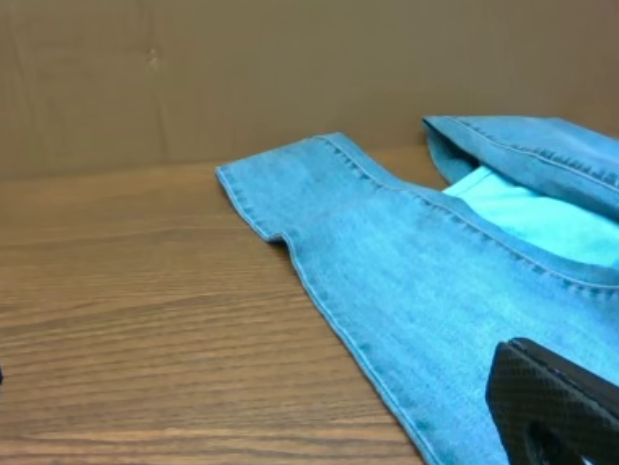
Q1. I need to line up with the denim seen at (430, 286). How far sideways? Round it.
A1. Right: 14 cm.

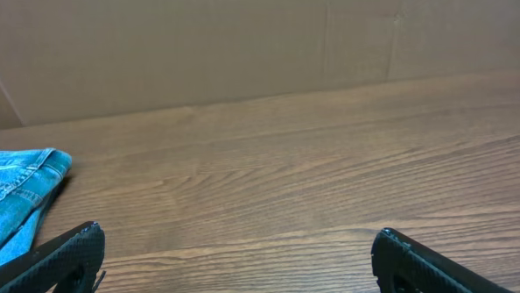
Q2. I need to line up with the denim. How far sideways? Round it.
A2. Left: 28 cm.

